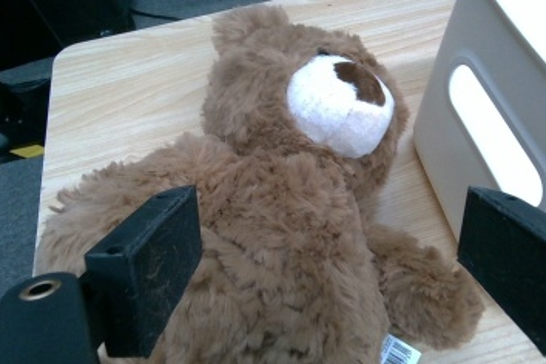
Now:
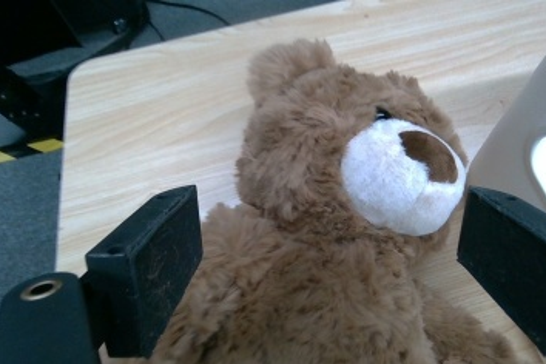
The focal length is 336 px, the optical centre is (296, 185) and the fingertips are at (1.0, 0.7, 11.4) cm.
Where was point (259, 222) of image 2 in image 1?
[219, 145]
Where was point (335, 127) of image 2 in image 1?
[283, 63]
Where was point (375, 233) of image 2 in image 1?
[316, 148]
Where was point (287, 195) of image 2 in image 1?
[242, 120]
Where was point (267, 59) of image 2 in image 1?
[229, 18]
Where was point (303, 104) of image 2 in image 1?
[256, 47]
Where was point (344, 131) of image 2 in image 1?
[290, 66]
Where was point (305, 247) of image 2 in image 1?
[256, 160]
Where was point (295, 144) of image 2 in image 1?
[249, 77]
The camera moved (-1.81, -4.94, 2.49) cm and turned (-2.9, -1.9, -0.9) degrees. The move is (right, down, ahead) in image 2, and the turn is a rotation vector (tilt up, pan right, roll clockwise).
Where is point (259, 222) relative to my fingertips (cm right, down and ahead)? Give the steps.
In image 1: (219, 145)
Lens distortion: small
With the camera's turn undone = (219, 145) rotated by (2.9, 1.9, 0.9) degrees = (231, 127)
Shift in y = 127 - 222 = -95 px
Pixels from centre = 127 - 185 = -58 px
Depth = (focal length * move down - pixels from centre * move ahead) / shift = (336 * (-4.94) - (-58) * 2.49) / (-95) = (-1659.84 - (-144.42)) / (-95) = -1515.42 / (-95) = 16.0 cm
Right of the camera = (x - centre x) * depth / focal length = (259 - 296) * 16.0 / 336 = -1.8 cm
Down from the camera = (y - centre y) * depth / focal length = (222 - 185) * 16.0 / 336 = 1.8 cm
From the fingertips = (right, down, depth) - fingertips = (-1.8, 1.8, 16.0) - (1.0, 0.7, 11.4) = (-2.8, 1.1, 4.6) cm
Would the fingertips close on that exact spot? no
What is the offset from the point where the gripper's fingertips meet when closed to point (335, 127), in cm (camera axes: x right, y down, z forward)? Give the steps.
In image 1: (283, 63)
Lens distortion: small
With the camera's turn undone = (283, 63) rotated by (2.9, 1.9, 0.9) degrees = (296, 43)
Shift in y = 43 - 127 = -84 px
Pixels from centre = 43 - 185 = -142 px
Depth = (focal length * move down - pixels from centre * move ahead) / shift = (336 * (-4.94) - (-142) * 2.49) / (-84) = (-1659.84 - (-353.58)) / (-84) = -1306.26 / (-84) = 15.6 cm
Right of the camera = (x - centre x) * depth / focal length = (335 - 296) * 15.6 / 336 = 1.8 cm
Down from the camera = (y - centre y) * depth / focal length = (127 - 185) * 15.6 / 336 = -2.7 cm
From the fingertips = (right, down, depth) - fingertips = (1.8, -2.7, 15.6) - (1.0, 0.7, 11.4) = (0.8, -3.4, 4.2) cm
Would the fingertips close on that exact spot? no
